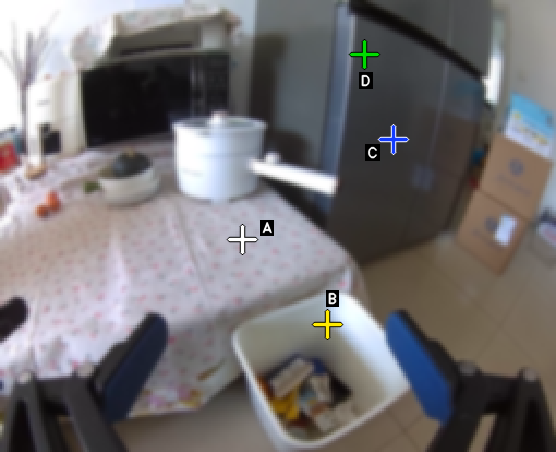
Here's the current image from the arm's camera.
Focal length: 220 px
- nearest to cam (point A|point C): point A
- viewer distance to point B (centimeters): 46
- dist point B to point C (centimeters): 54
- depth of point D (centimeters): 46
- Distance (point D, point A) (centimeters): 51
